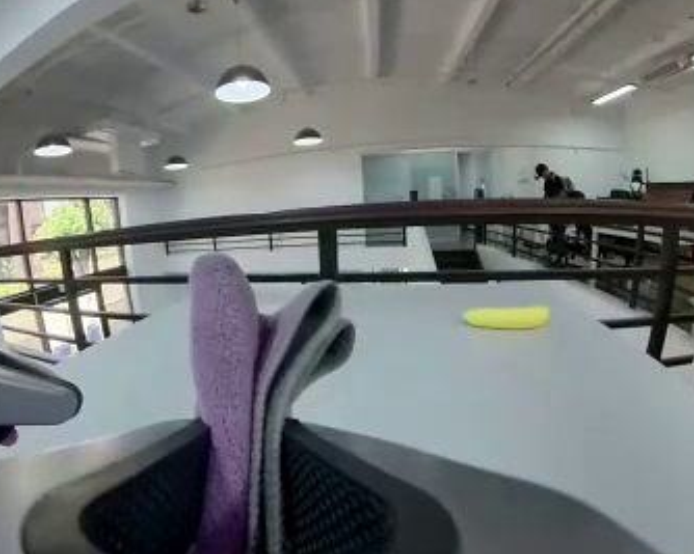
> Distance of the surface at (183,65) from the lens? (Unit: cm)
Roughly 389.6 centimetres.
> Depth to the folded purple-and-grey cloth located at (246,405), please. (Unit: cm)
Roughly 9.7 centimetres.
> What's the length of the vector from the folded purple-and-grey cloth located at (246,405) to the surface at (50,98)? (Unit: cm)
Roughly 636.1 centimetres.
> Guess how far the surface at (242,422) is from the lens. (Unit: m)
Roughly 0.096 metres.
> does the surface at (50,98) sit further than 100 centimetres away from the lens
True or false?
True.
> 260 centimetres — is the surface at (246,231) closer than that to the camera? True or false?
True.
